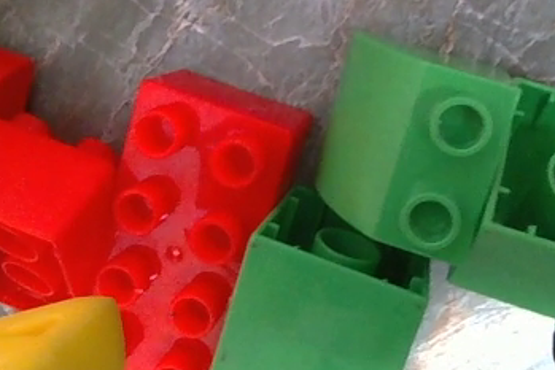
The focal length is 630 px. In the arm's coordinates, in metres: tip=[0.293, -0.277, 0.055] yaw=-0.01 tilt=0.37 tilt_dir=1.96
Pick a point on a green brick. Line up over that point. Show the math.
Green brick: pixel (329, 302)
Going straight down, the gripper lands at: (338, 296)
Error right in the image ≈ -0.002 m
Error up in the image ≈ -0.001 m
Image right, in the arm's axes = (cos(yaw), sin(yaw)) = (cos(-0.01), sin(-0.01)) = (1.000, -0.010)
Image up, in the arm's axes = (-sin(yaw), cos(yaw)) = (0.010, 1.000)
Move = error right * image right + error up * image up = -0.002 * (1.000, -0.010) + (-0.001) * (0.010, 1.000) = (-0.002, -0.001) m
Goal = tip + move = (0.293, -0.277) + (-0.002, -0.001) = (0.291, -0.278) m
Length of the move = sqrt((-0.002)^2 + (-0.001)^2) = 0.002 m
Lined up before moving (within 0.02 m)? 0.002 < 0.02, so yes
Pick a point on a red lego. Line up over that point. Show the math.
Red lego: pixel (212, 150)
Going straight down, the gripper lands at: (338, 296)
Error right in the image ≈ -0.025 m
Error up in the image ≈ 0.023 m
Image right, in the arm's axes = (cos(yaw), sin(yaw)) = (cos(-0.01), sin(-0.01)) = (1.000, -0.010)
Image up, in the arm's axes = (-sin(yaw), cos(yaw)) = (0.010, 1.000)
Move = error right * image right + error up * image up = -0.025 * (1.000, -0.010) + 0.023 * (0.010, 1.000) = (-0.025, 0.023) m
Goal = tip + move = (0.293, -0.277) + (-0.025, 0.023) = (0.268, -0.254) m
Length of the move = sqrt((-0.025)^2 + 0.023^2) = 0.034 m
Lined up before moving (within 0.02 m)? 0.034 >= 0.02, so no
